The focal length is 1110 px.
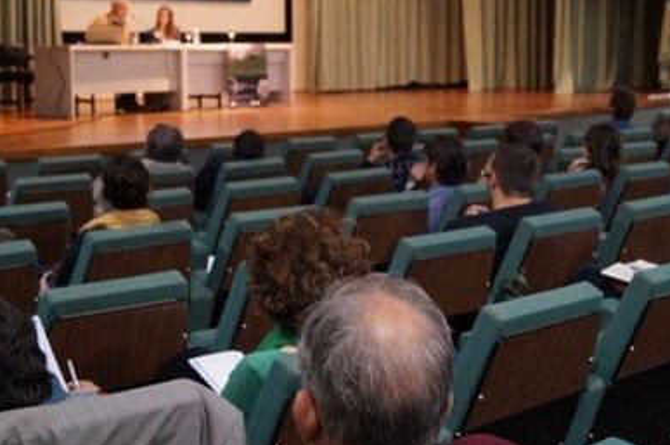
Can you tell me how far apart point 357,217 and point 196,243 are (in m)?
0.85

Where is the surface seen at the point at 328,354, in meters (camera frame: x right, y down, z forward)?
(-0.01, 0.17, 1.47)

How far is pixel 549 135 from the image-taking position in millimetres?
7490

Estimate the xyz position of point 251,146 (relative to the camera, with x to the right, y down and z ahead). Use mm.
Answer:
(-460, -426, 6198)

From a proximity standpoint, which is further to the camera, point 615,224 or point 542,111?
point 542,111

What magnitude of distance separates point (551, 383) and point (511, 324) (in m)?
0.32

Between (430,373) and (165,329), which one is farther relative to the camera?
(165,329)

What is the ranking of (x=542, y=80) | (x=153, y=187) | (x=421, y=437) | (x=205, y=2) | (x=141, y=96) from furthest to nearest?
(x=542, y=80) → (x=205, y=2) → (x=141, y=96) → (x=153, y=187) → (x=421, y=437)

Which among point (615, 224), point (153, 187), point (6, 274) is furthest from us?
point (153, 187)

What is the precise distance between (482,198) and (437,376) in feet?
10.7

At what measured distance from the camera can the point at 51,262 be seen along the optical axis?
4.54m

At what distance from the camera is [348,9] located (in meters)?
14.1

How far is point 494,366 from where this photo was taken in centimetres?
252

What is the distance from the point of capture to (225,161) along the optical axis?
248 inches

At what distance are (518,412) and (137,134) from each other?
6.08 meters

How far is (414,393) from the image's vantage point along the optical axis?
142 cm

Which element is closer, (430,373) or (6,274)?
(430,373)

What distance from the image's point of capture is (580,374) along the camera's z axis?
2.81 metres

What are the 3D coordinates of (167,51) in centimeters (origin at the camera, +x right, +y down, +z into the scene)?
(-153, -157, 1018)

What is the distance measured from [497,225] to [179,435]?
97.7 inches

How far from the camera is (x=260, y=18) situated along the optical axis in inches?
530

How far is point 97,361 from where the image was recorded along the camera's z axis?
2.81 meters

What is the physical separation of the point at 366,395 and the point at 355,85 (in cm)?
1307
